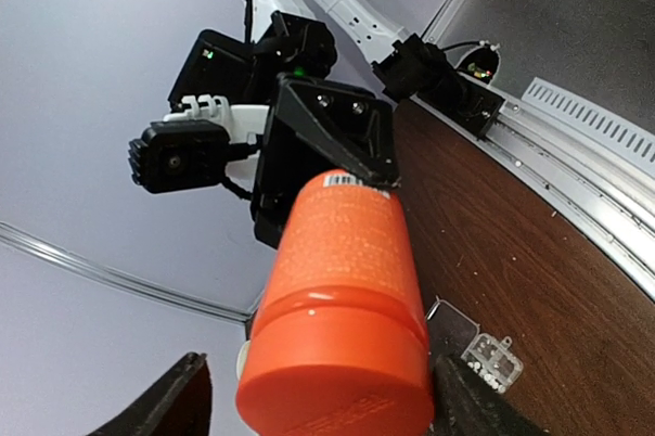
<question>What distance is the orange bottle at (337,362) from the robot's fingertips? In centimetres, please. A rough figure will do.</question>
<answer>Approx. 3 centimetres</answer>
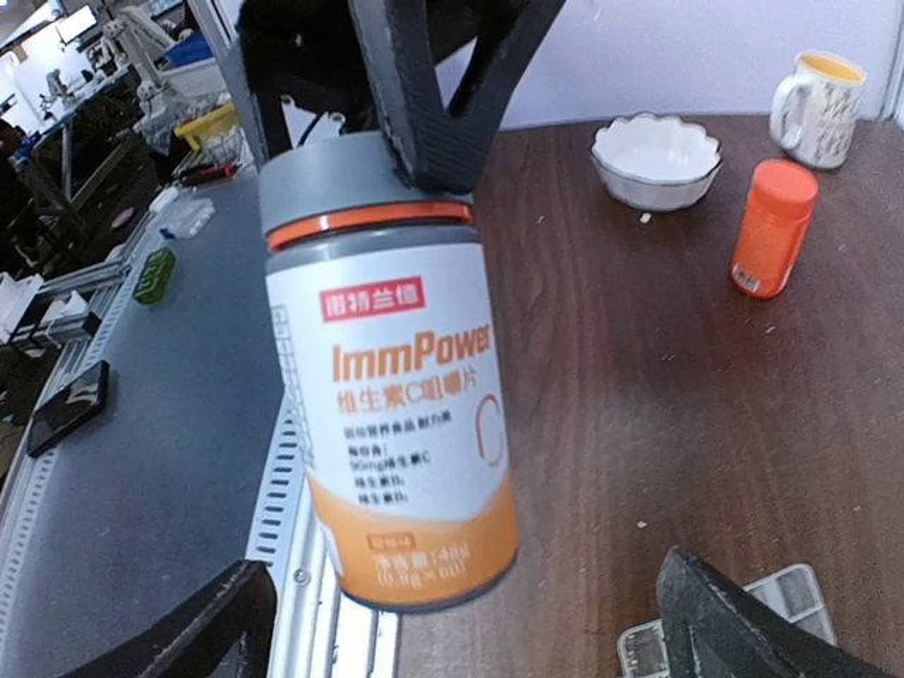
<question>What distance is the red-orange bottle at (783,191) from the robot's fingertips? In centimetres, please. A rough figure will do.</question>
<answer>Approx. 34 centimetres</answer>
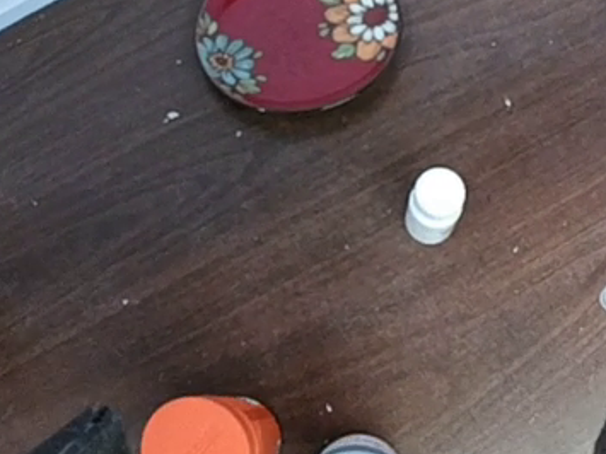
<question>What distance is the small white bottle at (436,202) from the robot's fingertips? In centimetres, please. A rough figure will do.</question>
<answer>Approx. 24 centimetres</answer>
